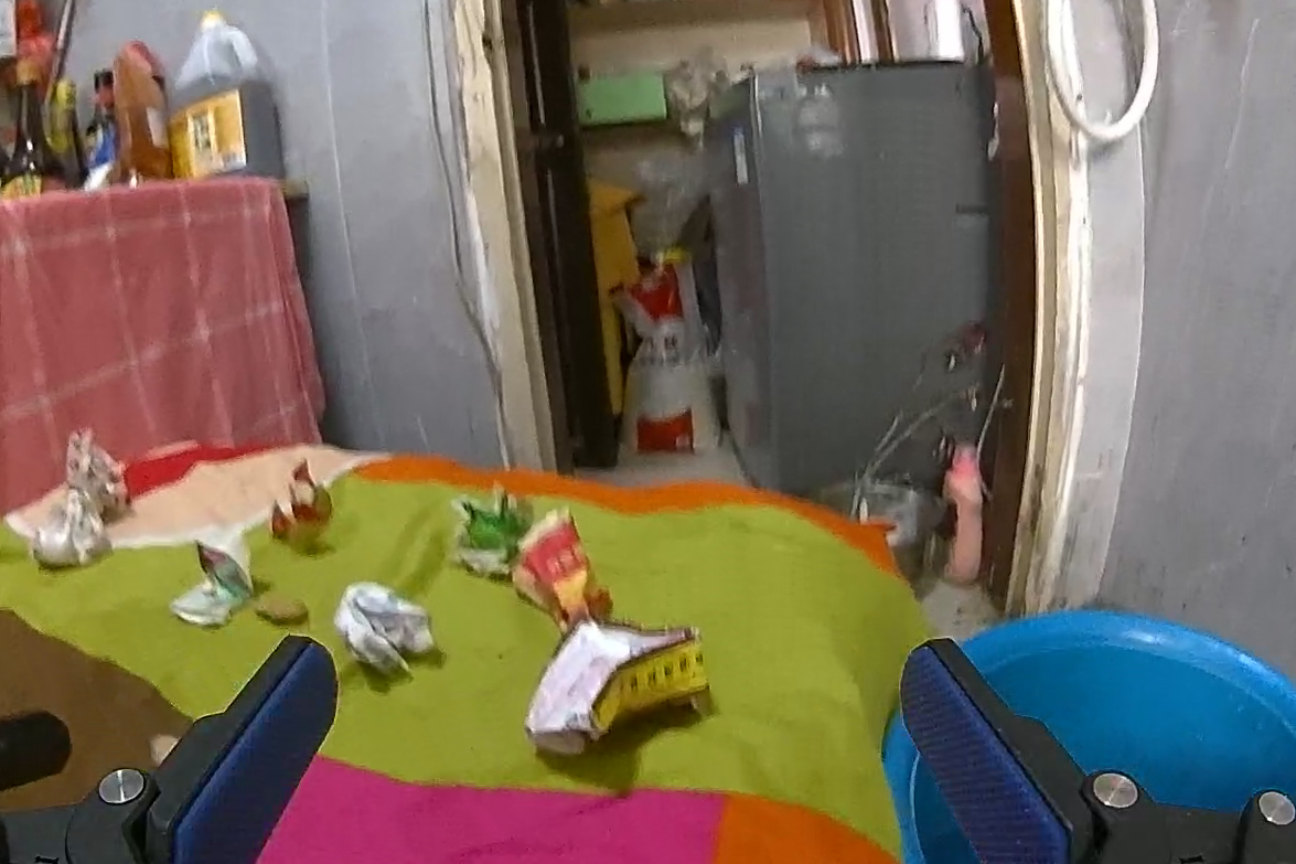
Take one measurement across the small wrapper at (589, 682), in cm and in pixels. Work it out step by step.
Actual size ~ 5.9 cm
Endpoints: (530, 702), (700, 647)
Size in the image = sqrt((700 - 530)**2 + (702 - 647)**2) = 179 px
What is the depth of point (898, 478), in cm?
111.8
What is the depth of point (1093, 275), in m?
0.688
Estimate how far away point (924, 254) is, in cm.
106.2
